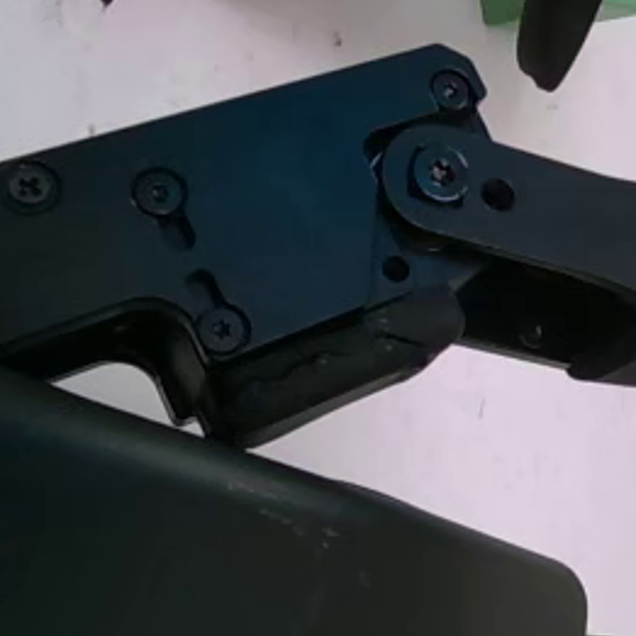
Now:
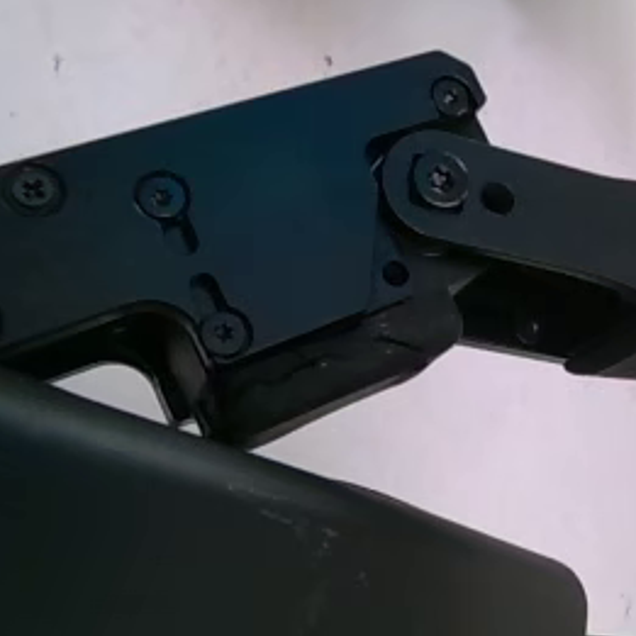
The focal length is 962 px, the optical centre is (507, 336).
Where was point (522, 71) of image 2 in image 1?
[550, 138]
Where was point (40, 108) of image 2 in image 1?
hidden
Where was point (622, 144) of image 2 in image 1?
out of view
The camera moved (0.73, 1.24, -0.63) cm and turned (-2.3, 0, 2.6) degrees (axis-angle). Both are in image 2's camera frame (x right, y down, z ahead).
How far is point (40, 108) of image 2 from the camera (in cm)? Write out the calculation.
Same point in image 1: hidden, so can't triangulate
Depth ≈ 20.4 cm
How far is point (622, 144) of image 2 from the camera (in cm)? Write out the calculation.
Same point in image 1: out of view, so can't triangulate
Depth ≈ 49.6 cm
